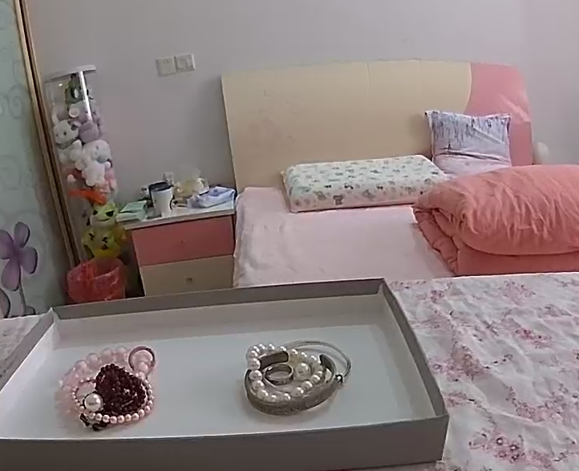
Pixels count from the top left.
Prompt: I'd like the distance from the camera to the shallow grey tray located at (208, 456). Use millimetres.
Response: 255mm.

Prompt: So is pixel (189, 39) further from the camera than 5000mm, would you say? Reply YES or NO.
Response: NO.

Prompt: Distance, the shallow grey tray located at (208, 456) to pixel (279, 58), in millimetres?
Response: 2177mm.

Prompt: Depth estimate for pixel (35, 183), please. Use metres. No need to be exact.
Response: 2.06m.

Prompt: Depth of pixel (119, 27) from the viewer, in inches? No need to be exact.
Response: 83in.

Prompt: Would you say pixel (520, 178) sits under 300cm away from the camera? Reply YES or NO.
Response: YES.

